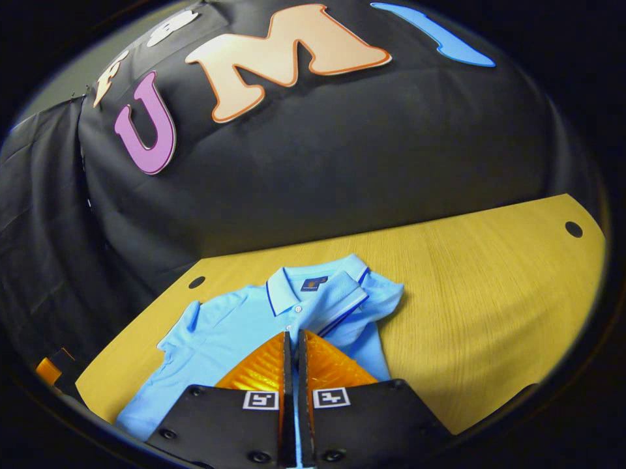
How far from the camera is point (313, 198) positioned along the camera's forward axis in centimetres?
39.7

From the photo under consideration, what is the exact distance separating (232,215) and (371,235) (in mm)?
305

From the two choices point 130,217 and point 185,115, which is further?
point 130,217

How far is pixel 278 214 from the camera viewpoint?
431mm

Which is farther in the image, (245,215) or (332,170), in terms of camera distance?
(245,215)

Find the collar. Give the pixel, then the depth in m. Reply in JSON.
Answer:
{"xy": [294, 290], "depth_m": 0.325}

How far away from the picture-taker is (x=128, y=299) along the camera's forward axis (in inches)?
22.77

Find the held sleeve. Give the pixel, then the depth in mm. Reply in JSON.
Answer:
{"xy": [343, 303], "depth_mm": 174}

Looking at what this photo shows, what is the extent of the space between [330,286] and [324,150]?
26.7 centimetres

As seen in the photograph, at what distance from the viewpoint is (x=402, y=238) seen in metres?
0.352

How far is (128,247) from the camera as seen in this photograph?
1.827 feet

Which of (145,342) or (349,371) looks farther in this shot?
(145,342)

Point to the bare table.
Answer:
(483,293)

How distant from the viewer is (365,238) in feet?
1.307

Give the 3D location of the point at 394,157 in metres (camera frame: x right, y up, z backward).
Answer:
(0.144, 0.149, -0.320)

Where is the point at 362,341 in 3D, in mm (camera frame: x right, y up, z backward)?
(54, -123, -186)

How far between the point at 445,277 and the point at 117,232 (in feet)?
3.167

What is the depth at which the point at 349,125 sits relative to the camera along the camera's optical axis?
0.991 feet

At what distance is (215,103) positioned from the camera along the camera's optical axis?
297mm

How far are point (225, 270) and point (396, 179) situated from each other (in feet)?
1.432
